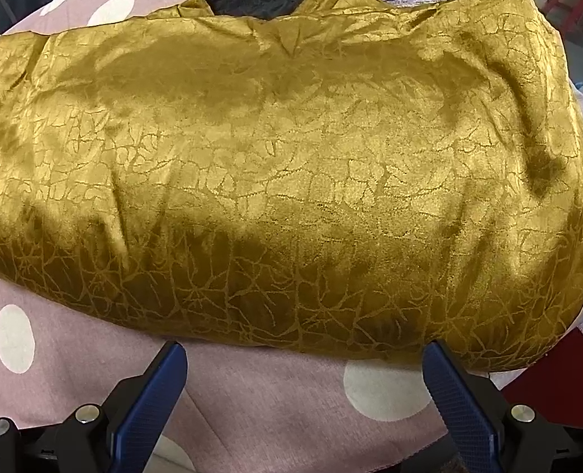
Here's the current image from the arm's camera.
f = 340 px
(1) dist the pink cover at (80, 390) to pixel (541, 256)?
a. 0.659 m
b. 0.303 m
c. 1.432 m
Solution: b
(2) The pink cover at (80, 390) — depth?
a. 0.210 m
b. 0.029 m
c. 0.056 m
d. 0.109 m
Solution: a
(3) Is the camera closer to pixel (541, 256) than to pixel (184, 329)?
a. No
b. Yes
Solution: b
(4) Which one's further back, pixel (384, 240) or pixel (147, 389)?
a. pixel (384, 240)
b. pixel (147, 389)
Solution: a
